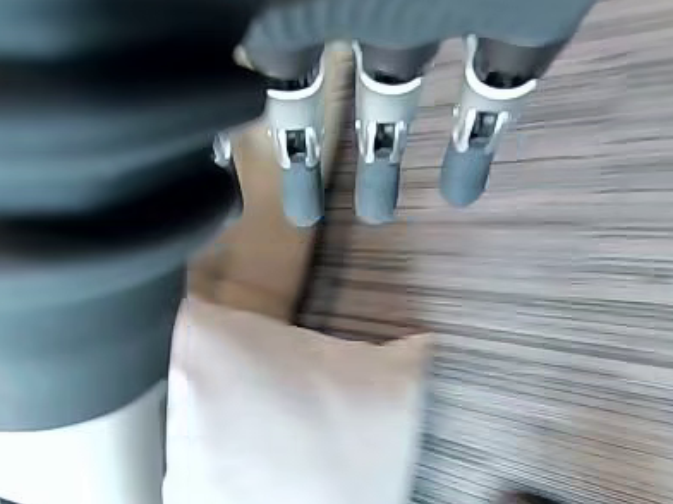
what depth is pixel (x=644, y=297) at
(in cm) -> 57.2 centimetres
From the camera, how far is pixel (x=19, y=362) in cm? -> 6.3 centimetres
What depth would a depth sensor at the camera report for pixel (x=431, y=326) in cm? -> 66.2 centimetres
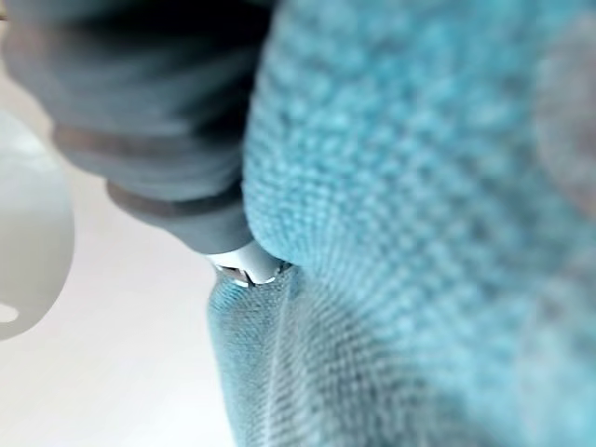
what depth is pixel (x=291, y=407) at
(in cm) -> 8.0 centimetres
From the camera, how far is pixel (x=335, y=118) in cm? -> 5.1 centimetres
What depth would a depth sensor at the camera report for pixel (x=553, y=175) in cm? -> 4.2 centimetres
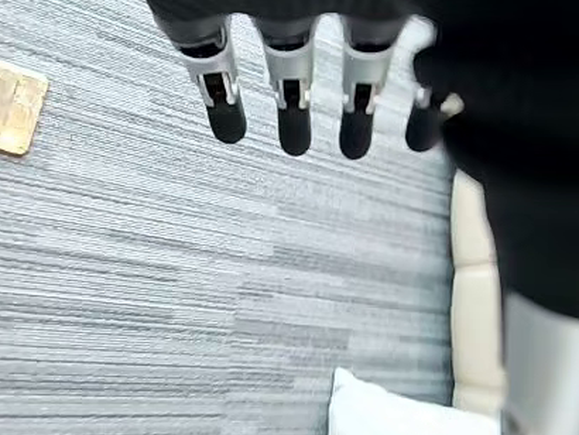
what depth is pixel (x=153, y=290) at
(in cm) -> 53.4 centimetres
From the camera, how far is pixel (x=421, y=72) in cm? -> 7.3 centimetres
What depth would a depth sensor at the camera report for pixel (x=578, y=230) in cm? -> 5.7 centimetres
